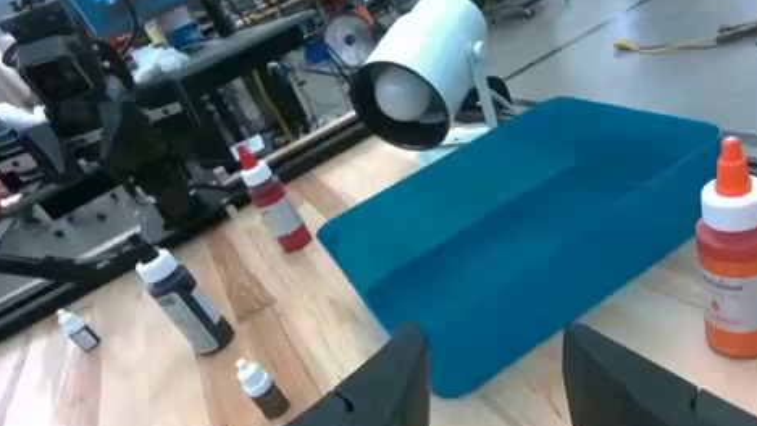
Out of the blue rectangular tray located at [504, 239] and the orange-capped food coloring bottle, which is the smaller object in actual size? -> the orange-capped food coloring bottle
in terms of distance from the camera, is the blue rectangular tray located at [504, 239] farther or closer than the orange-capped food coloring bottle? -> farther
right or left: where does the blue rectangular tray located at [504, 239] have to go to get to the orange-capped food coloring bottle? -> right
